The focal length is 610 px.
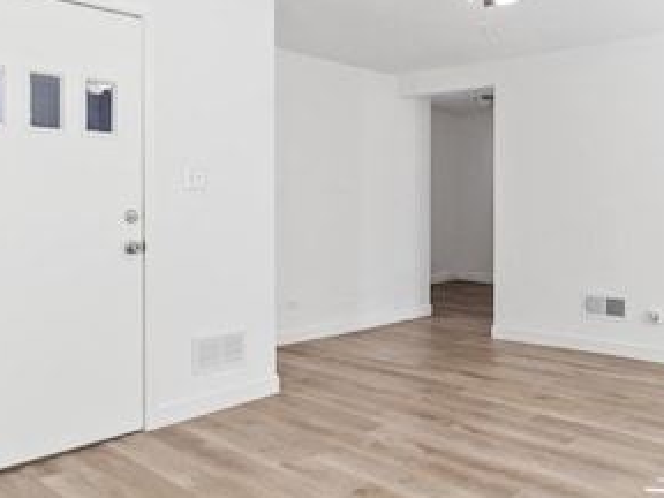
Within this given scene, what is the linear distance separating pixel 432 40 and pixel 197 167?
7.84ft

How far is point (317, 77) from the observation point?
17.8 feet

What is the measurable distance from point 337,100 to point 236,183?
2328 mm

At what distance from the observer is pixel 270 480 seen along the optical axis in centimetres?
267

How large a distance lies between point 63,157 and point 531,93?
12.6ft

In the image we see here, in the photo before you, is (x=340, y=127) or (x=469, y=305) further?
(x=469, y=305)

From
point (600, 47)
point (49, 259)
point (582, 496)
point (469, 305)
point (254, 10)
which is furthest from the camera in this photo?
point (469, 305)

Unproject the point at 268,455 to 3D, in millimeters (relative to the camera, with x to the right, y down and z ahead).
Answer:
(-291, 967, 2937)

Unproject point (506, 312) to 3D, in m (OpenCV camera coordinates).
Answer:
(1.57, 0.56, 5.44)

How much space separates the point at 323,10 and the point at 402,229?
271 cm

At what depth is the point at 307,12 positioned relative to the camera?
416 centimetres

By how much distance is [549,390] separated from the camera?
152 inches

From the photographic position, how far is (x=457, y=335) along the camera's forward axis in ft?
18.2

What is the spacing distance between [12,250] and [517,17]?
11.2ft

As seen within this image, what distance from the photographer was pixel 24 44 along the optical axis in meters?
2.78

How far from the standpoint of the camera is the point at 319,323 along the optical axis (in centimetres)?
550

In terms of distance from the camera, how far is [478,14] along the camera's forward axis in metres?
4.09

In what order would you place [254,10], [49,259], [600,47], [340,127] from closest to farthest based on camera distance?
[49,259] → [254,10] → [600,47] → [340,127]

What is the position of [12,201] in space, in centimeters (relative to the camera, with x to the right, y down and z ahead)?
(-142, -22, 279)

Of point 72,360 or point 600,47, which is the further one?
point 600,47

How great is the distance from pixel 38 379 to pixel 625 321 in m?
4.09

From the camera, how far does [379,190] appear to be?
6039 mm
